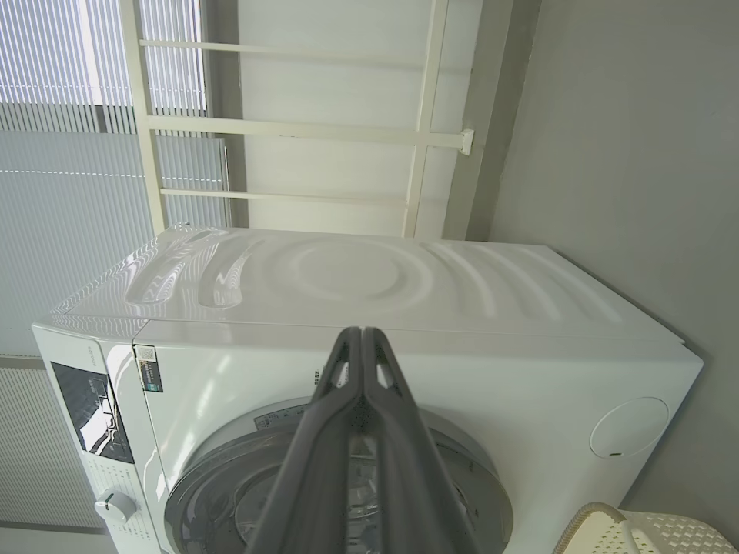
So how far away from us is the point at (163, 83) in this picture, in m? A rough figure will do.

1.03 m

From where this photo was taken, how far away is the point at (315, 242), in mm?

686 mm

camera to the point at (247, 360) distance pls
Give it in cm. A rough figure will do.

40 cm

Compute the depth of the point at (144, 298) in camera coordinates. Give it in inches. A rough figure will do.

18 in

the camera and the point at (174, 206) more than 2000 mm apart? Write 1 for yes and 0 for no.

0

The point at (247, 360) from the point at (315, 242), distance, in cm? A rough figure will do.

32 cm

